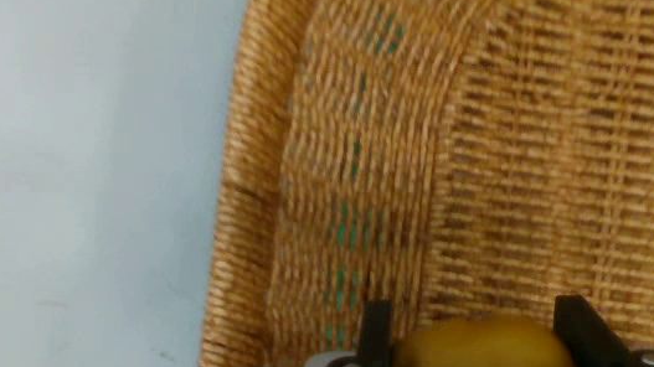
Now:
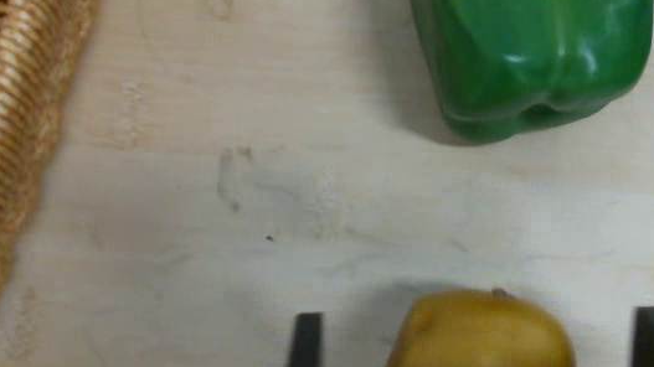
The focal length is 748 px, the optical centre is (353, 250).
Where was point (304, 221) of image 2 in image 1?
out of view
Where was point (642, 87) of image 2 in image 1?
out of view
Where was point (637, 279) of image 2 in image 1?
out of view
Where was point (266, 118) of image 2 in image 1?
out of view
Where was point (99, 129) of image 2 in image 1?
out of view
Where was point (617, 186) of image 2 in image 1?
out of view
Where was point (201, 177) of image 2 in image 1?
out of view
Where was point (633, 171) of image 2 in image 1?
out of view
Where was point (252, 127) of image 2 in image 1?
out of view
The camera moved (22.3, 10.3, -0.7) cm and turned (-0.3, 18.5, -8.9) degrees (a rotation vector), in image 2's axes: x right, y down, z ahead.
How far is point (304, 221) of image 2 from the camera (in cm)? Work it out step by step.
Same point in image 1: out of view, so can't triangulate
Estimated depth ~ 24.3 cm
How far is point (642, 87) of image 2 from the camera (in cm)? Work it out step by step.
Same point in image 1: out of view, so can't triangulate
Estimated depth ~ 24.5 cm
